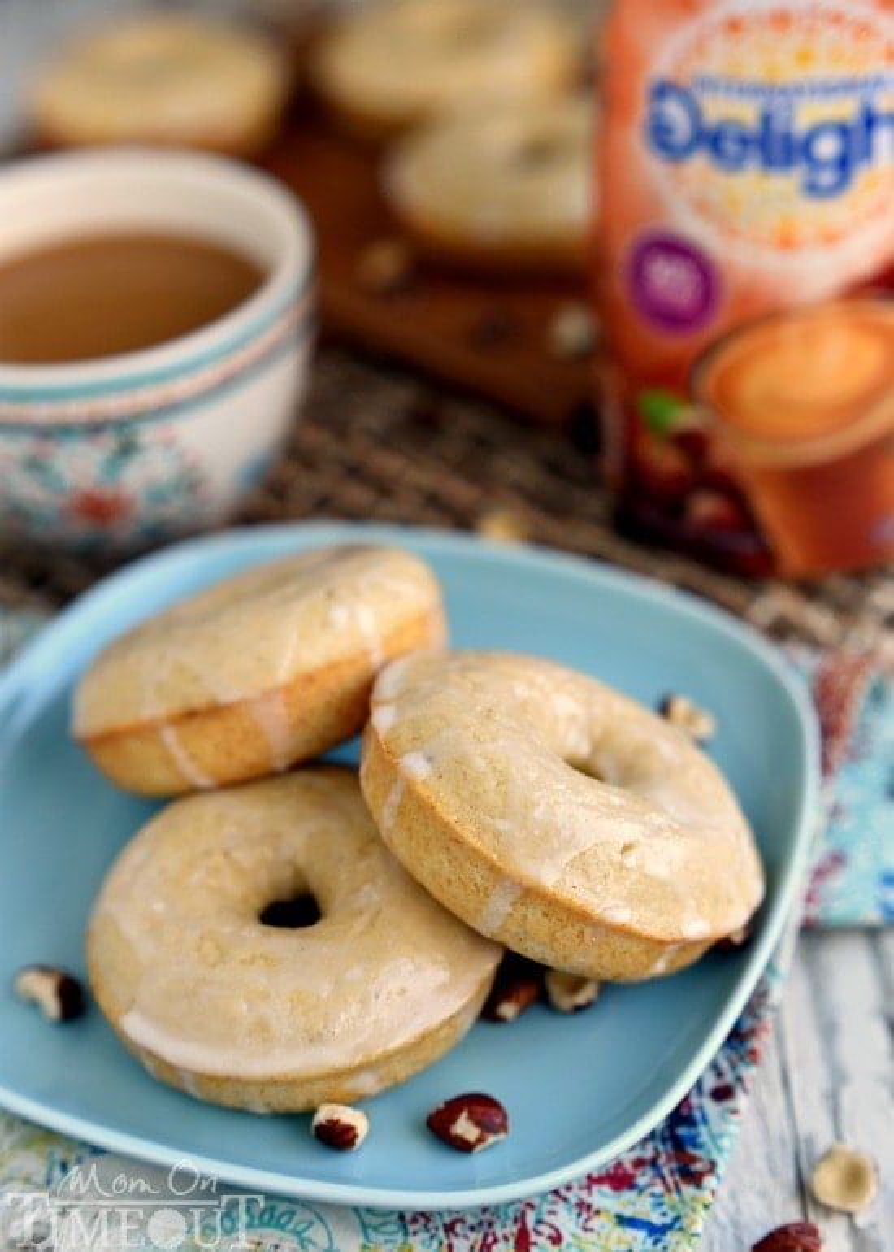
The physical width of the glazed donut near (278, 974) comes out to 3.0 inches.
